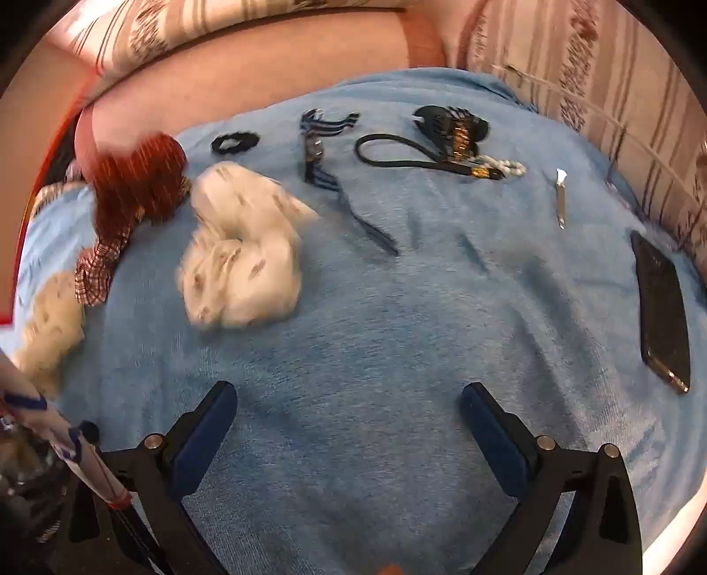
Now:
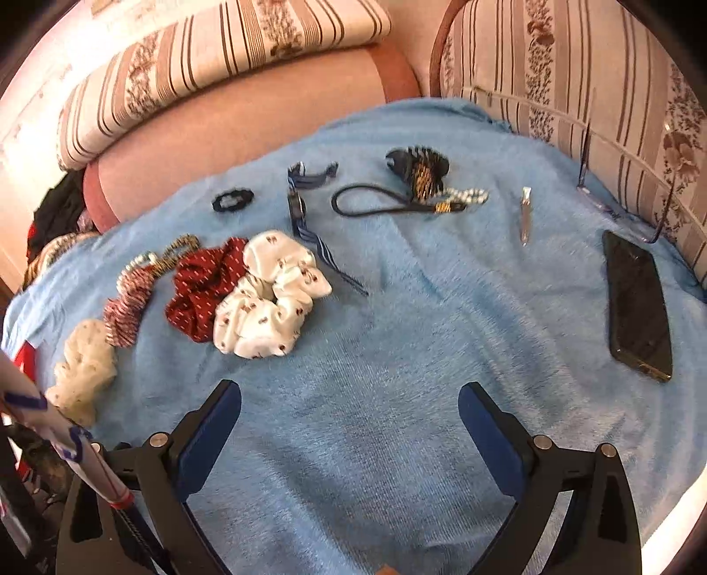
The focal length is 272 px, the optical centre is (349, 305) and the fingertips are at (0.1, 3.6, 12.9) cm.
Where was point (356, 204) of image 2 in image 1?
[383, 154]
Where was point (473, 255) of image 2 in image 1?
[515, 228]
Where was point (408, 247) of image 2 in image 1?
[445, 207]
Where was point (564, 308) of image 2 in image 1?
[604, 303]
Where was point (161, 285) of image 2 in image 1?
[140, 233]
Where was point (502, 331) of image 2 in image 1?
[552, 317]
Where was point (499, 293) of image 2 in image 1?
[550, 272]
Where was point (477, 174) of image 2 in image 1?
[511, 147]
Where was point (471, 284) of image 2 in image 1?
[518, 259]
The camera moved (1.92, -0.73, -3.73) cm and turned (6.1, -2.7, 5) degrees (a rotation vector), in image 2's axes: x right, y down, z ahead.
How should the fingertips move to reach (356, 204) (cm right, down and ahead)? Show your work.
Same point in image 1: (383, 154)
Lens distortion: noticeable, but triangulation still works here
Without the rotation = (383, 154) rotated by (-6.1, 2.7, -5) degrees = (383, 186)
Disparity in x = 383 - 356 = 27 px
Pixels from centre = 383 - 349 = 34 px
Depth = (focal length * move right - pixels from centre * move ahead) / disparity = (272 * 1.92 - 34 * (-3.73)) / 27 = (522.24 - (-126.82)) / 27 = 649.06 / 27 = 24.0 cm
Right of the camera ~ 0.7 cm
Down from the camera ~ -9.3 cm
Offset = (right, down, depth) - fingertips = (0.7, -9.3, 24.0) - (0.1, 3.6, 12.9) = (0.6, -12.9, 11.1) cm
Is that point where the fingertips would close? no
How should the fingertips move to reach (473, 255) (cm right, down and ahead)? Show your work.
Same point in image 1: (515, 228)
Lens distortion: too large to triangulate
Estimated depth ~ 17.5 cm
Right of the camera ~ 8.8 cm
Down from the camera ~ -3.5 cm
Offset = (right, down, depth) - fingertips = (8.8, -3.5, 17.5) - (0.1, 3.6, 12.9) = (8.7, -7.1, 4.6) cm
Is that point where the fingertips would close? no
